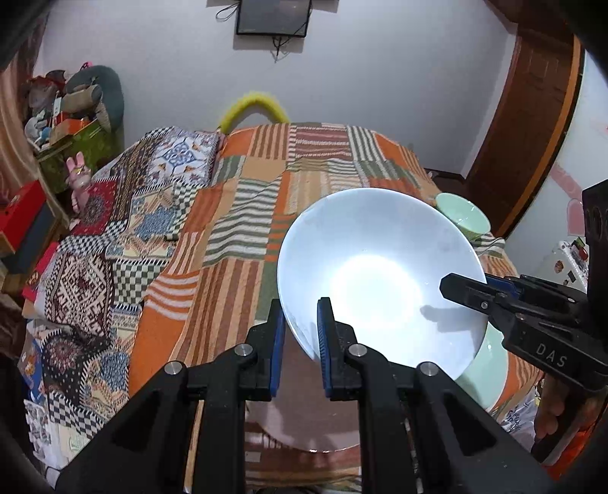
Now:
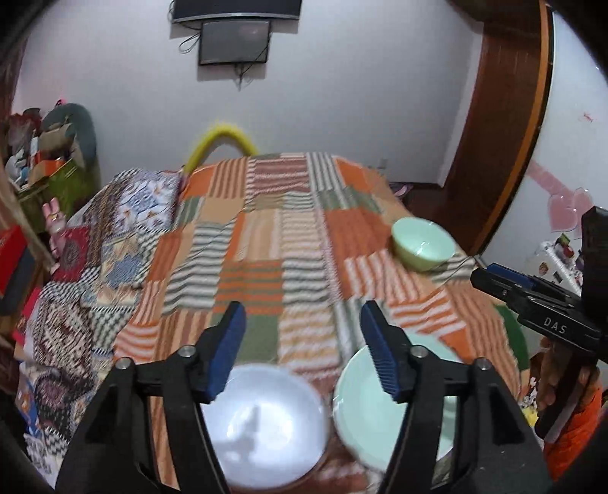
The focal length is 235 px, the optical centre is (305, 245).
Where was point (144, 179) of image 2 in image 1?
[180, 135]
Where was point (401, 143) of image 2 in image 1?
[430, 130]
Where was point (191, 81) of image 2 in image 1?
[227, 49]
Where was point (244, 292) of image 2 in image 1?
hidden
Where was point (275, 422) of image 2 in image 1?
hidden
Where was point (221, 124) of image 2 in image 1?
[254, 93]
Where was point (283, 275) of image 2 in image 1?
hidden
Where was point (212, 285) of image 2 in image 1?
[262, 235]
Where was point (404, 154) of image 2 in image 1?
[431, 141]
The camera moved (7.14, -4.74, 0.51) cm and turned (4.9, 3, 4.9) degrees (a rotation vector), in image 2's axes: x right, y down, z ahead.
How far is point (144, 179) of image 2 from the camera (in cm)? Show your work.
In image 1: (180, 135)
Lens distortion: too large to triangulate
Estimated depth ≈ 62.8 cm
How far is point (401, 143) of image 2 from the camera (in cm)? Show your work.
In image 1: (430, 130)
Lens distortion: too large to triangulate
Estimated depth ≈ 177.8 cm
